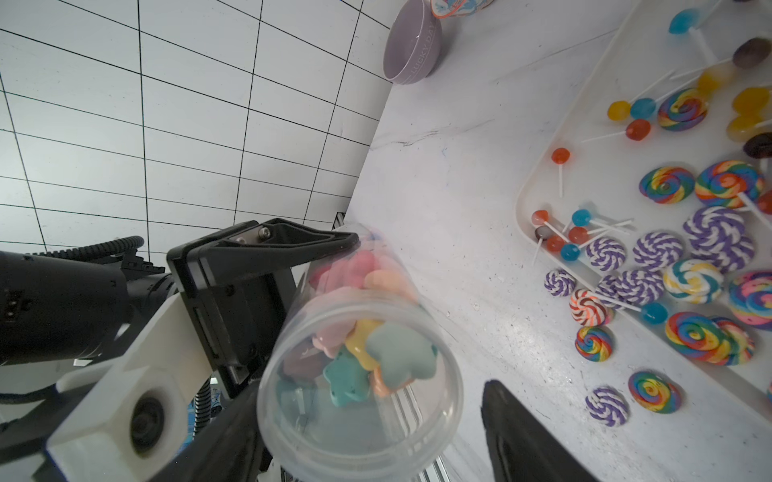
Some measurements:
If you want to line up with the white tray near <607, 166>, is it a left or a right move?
Right

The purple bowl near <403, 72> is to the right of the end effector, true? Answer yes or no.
Yes

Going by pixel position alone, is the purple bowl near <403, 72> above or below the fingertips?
Above

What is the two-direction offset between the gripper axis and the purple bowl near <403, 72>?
Right by 0.040 m / up by 0.119 m

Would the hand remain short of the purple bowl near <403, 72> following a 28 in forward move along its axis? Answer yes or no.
No

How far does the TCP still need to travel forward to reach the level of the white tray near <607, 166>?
0.170 m

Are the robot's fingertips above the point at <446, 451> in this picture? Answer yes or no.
Yes

